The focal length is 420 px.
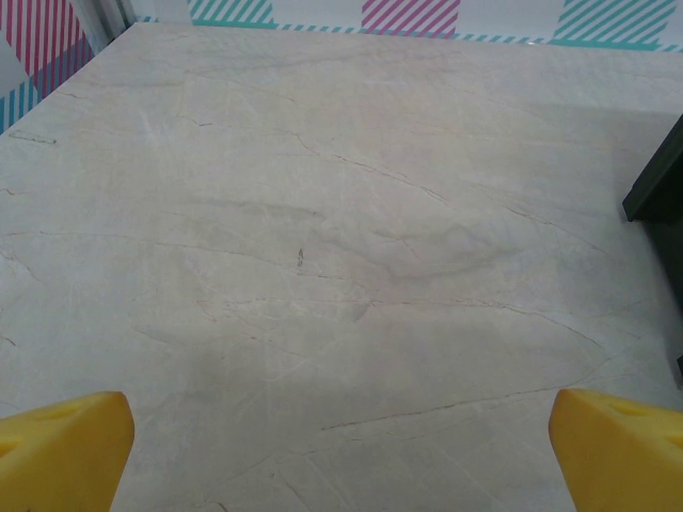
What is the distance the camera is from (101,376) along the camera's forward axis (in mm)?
166

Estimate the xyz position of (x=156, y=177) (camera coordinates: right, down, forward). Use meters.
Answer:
(-0.106, -0.047, 0.246)

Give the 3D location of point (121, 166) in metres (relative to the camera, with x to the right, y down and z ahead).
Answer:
(-0.131, -0.055, 0.254)

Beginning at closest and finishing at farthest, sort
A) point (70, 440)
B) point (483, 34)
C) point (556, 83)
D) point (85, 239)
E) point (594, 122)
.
point (70, 440) < point (85, 239) < point (594, 122) < point (556, 83) < point (483, 34)

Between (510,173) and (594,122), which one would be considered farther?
(594,122)

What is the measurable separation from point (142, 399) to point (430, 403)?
109mm

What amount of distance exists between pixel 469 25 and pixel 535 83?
0.114 meters

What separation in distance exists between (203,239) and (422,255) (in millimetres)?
110

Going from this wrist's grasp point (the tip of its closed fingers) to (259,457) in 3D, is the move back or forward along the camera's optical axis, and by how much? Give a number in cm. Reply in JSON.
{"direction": "forward", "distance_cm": 5.2}

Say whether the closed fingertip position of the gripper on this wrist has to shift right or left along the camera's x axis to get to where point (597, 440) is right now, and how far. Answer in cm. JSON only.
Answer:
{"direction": "right", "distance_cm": 4.8}

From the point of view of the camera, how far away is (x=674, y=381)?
6.29 inches

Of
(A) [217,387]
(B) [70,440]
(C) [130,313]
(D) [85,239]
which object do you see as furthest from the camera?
(D) [85,239]

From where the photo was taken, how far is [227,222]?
0.220 meters

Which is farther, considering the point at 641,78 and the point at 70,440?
the point at 641,78

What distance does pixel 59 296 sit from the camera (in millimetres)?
191

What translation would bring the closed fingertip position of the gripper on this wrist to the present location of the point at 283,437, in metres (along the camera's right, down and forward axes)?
(-0.019, 0.029, 0.056)

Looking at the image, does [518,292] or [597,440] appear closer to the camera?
[597,440]

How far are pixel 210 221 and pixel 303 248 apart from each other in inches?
2.12

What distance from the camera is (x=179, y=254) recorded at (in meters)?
0.207

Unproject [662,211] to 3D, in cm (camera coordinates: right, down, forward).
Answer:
(15.6, -2.2, 19.8)

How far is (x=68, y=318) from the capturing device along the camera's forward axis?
0.602 feet

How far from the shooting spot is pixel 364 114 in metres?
0.286

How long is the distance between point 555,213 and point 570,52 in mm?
206

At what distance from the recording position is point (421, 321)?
179mm

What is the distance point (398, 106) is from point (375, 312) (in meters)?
0.171

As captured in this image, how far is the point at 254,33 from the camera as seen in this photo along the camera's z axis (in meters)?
0.378

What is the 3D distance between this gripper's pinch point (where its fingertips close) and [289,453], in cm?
6.5
